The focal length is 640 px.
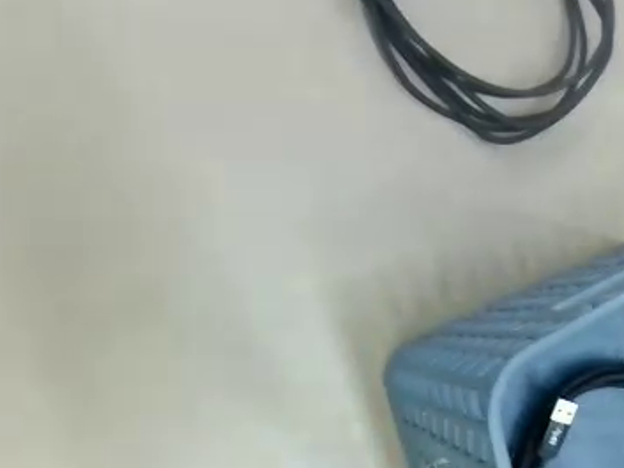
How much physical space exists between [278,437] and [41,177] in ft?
0.578

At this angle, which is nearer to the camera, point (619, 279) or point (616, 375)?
point (619, 279)

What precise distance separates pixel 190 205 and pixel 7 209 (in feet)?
0.296

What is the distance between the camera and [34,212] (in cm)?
28.9

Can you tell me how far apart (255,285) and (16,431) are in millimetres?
140

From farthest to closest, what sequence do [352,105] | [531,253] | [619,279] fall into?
[531,253]
[352,105]
[619,279]

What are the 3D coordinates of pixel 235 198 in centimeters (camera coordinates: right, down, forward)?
(-3.7, -1.8, 31.5)

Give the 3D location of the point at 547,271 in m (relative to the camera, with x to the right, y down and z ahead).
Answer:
(0.139, 0.019, 0.360)

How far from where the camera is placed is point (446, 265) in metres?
0.343

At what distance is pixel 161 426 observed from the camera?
0.975 feet

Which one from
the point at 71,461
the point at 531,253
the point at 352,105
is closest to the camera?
the point at 71,461

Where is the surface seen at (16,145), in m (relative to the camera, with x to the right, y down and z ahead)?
(-0.143, -0.047, 0.289)

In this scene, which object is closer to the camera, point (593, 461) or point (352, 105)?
point (352, 105)

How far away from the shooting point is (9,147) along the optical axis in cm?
28.8

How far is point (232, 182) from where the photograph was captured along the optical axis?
1.035 ft

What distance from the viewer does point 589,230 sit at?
372 millimetres

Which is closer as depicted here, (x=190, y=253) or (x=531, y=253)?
(x=190, y=253)

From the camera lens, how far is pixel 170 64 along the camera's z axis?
0.312 meters

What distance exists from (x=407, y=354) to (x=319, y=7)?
0.189 meters

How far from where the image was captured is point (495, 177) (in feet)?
1.167

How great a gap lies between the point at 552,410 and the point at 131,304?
0.750ft

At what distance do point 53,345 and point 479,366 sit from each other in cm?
19.6

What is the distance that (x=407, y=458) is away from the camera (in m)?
0.324
